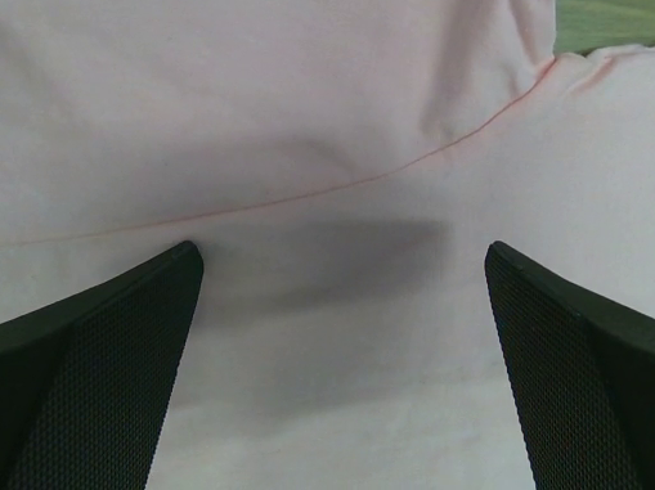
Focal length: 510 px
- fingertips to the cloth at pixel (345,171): 25 mm
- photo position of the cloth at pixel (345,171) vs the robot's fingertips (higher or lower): higher
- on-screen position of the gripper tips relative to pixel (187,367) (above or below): above
